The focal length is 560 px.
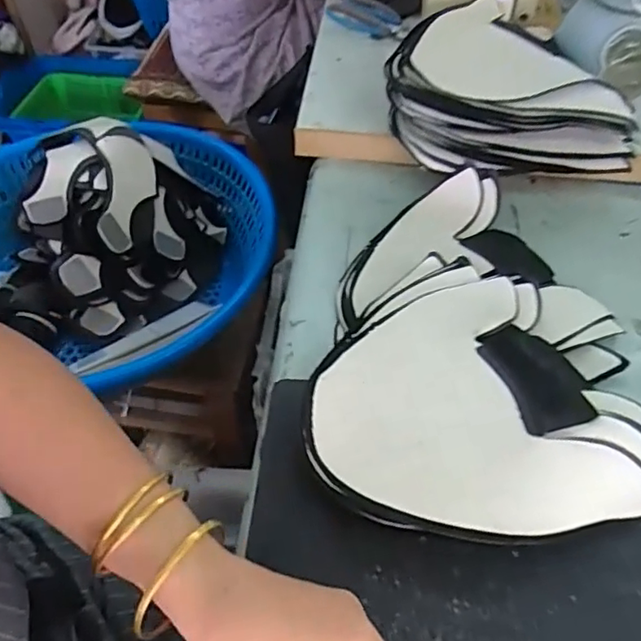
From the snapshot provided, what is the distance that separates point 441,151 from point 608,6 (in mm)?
242

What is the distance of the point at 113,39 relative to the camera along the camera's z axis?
6.470ft

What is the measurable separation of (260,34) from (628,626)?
1.045m

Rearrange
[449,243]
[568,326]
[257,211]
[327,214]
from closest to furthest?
1. [568,326]
2. [449,243]
3. [327,214]
4. [257,211]

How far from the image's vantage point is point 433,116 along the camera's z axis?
534 mm

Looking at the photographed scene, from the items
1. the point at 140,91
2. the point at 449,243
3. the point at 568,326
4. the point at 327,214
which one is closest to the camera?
the point at 568,326

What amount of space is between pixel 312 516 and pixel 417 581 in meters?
0.071

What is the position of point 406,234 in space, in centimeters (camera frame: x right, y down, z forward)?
(8.3, -8.3, 53.9)

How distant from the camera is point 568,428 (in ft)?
1.237

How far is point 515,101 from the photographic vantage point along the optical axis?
51.4cm

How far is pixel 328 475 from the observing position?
0.356 m

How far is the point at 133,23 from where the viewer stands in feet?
6.050

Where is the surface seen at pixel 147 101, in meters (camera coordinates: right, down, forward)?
(-0.362, -0.459, 1.128)

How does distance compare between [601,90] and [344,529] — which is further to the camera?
[601,90]

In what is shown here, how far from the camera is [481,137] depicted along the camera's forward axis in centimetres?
54.2

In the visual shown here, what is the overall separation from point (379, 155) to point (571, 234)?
221 millimetres

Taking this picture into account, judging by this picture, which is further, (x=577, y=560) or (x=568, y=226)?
(x=568, y=226)

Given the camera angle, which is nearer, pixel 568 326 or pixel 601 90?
pixel 568 326

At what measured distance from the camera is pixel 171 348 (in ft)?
2.198

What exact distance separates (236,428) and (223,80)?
0.663m

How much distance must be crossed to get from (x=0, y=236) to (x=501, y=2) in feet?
2.747

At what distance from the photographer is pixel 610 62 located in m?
0.591

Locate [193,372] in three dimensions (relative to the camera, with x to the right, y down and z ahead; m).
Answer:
(-0.174, 0.070, 0.771)
